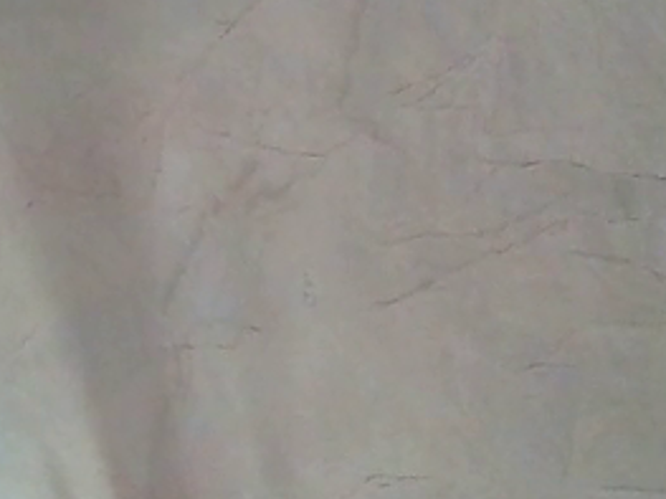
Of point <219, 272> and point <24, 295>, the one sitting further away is point <24, 295>.
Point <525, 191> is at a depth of 257 mm.
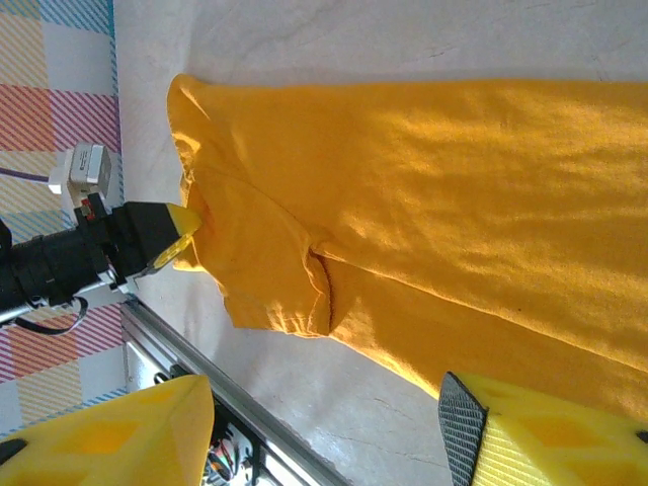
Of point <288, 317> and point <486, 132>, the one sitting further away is point <288, 317>.
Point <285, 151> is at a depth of 314 mm.
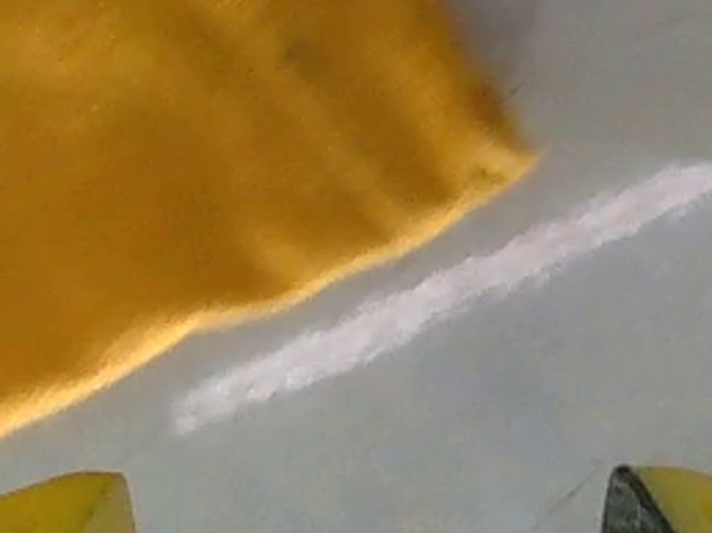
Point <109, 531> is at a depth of 87 mm.
